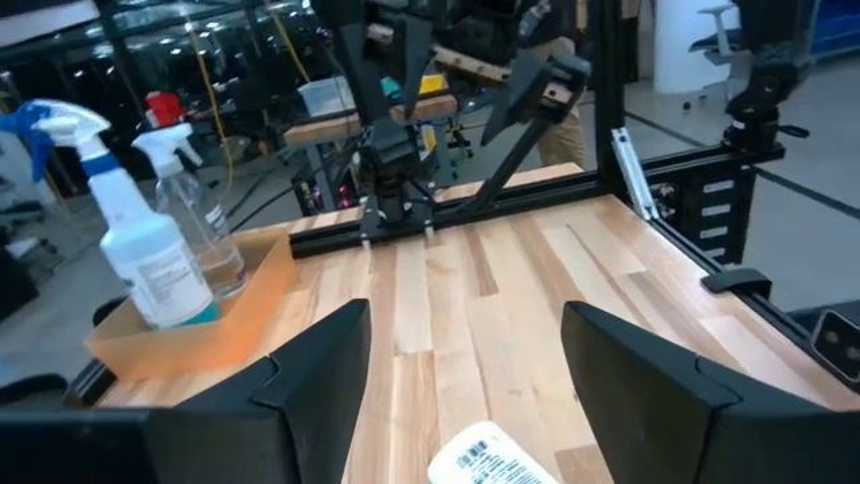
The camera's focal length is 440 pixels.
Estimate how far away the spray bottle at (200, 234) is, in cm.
61.6
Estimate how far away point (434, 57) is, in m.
0.347
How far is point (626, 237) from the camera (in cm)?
59.5
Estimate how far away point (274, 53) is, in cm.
433.7
